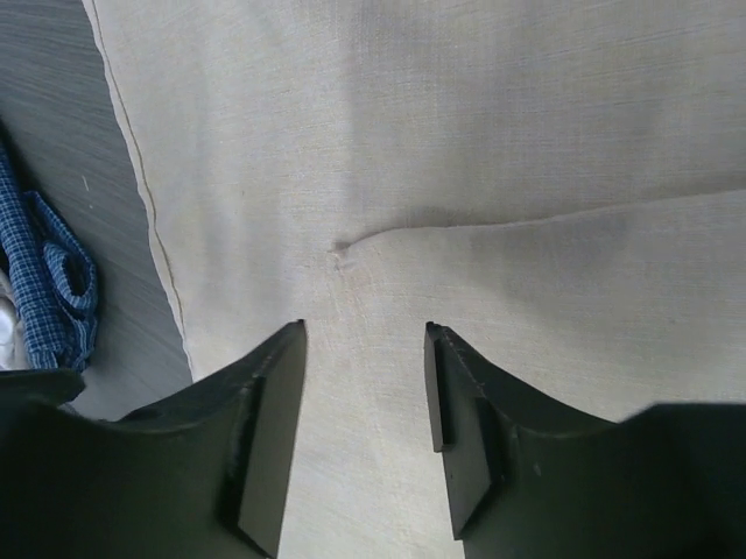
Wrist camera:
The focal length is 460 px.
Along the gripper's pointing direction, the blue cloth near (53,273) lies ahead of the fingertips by 0.149 m.
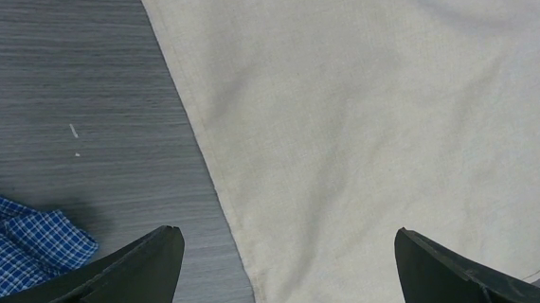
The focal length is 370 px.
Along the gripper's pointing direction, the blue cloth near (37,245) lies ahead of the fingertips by 0.052 m.
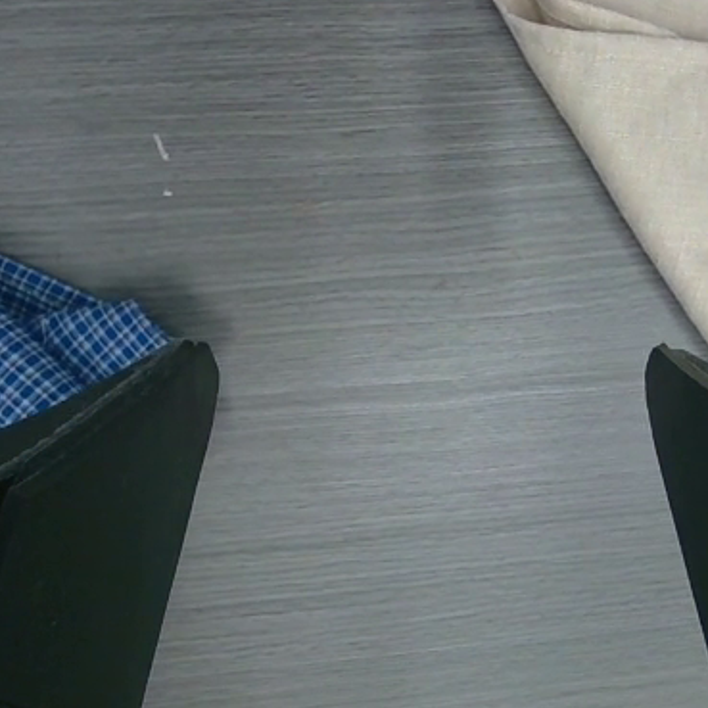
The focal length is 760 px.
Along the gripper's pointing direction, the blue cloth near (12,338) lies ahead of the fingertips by 0.067 m.
